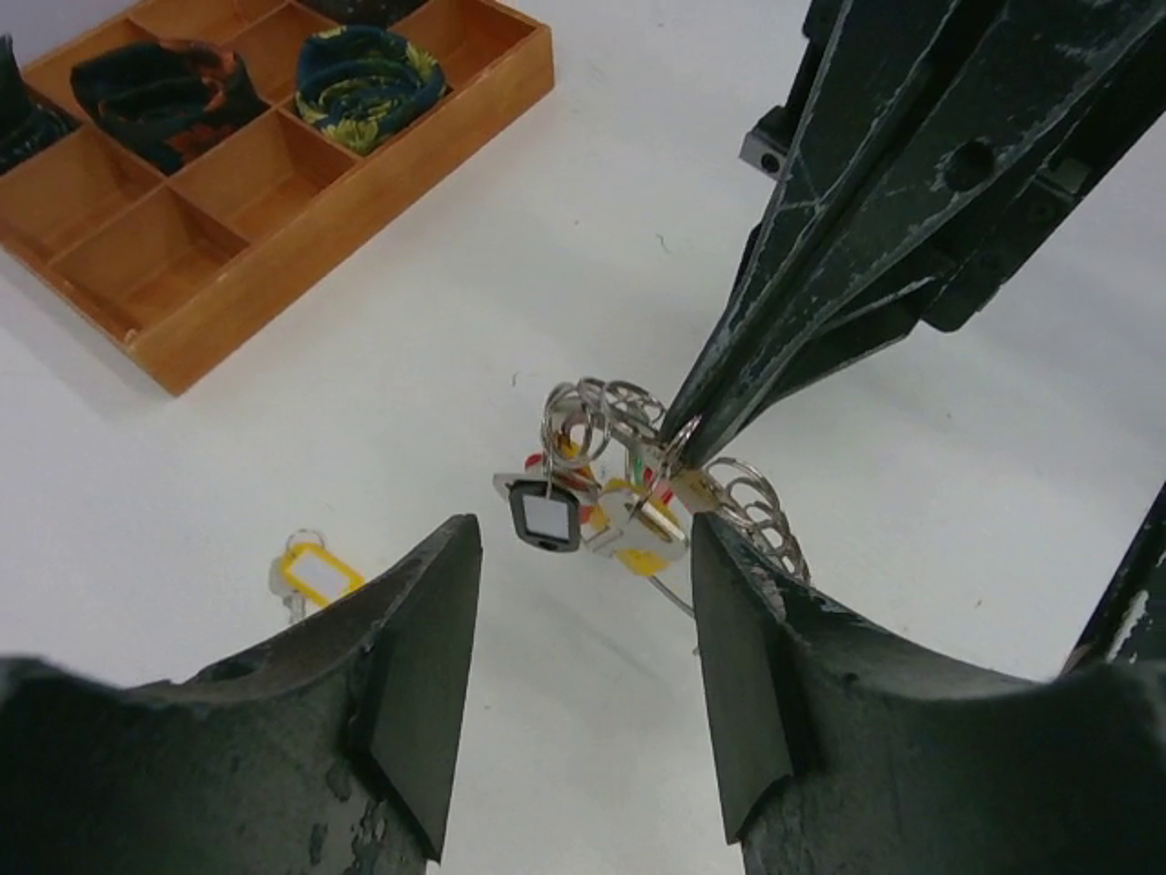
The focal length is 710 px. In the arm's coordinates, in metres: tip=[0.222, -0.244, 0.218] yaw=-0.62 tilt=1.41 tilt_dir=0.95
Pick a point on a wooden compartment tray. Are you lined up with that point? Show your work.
Wooden compartment tray: at (179, 263)
Spot straight below the gripper: (602, 701)
Offset right in the image: about -0.261 m
Offset up in the image: about 0.263 m
Image right, in the arm's axes = (cos(yaw), sin(yaw)) = (cos(-0.62), sin(-0.62)) = (0.814, -0.581)
Image up, in the arm's axes = (-sin(yaw), cos(yaw)) = (0.581, 0.814)
Move = offset right * image right + offset up * image up = -0.261 * (0.814, -0.581) + 0.263 * (0.581, 0.814) = (-0.060, 0.366) m
Goal = tip + move = (0.222, -0.244) + (-0.060, 0.366) = (0.162, 0.122) m
Length of the move = sqrt((-0.060)^2 + 0.366^2) = 0.371 m
Lined up (within 0.02 m)? 0.371 >= 0.02, so no
